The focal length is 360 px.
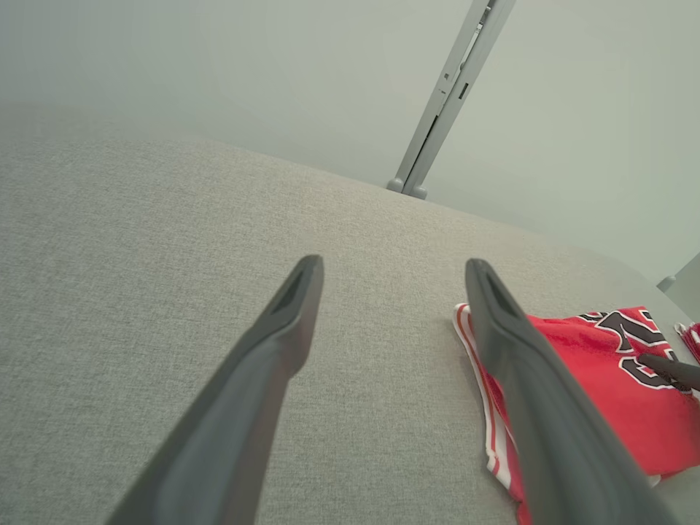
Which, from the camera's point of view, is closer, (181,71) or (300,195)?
(300,195)

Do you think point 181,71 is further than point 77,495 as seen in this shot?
Yes

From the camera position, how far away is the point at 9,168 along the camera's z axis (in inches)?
12.32

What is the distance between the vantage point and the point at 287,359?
0.263ft

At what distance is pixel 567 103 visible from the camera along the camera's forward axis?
0.764 meters

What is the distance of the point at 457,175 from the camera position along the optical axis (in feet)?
2.894

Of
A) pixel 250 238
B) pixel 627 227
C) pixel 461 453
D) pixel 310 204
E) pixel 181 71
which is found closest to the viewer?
pixel 461 453

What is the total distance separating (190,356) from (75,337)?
0.216 ft

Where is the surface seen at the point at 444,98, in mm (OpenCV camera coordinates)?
(210, -364, 761)

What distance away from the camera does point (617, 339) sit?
325mm

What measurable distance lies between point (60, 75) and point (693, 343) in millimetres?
1184

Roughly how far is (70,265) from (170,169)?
6.11 inches

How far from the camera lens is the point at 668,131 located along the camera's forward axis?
0.795 m

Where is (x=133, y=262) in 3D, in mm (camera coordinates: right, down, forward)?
(-158, 0, 274)

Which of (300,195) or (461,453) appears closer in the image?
(461,453)

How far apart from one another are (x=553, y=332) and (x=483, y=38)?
2.083 ft

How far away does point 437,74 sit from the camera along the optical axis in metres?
0.727

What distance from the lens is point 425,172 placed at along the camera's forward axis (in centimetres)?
87.3

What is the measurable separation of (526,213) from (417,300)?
76.8 cm

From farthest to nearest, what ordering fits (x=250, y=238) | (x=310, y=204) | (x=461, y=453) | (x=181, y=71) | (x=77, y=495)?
(x=181, y=71) > (x=310, y=204) > (x=250, y=238) > (x=461, y=453) > (x=77, y=495)

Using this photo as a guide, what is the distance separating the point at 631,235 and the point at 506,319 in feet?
4.030

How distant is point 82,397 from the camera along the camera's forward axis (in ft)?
0.669

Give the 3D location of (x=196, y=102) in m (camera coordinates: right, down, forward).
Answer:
(-0.315, -0.331, 0.748)
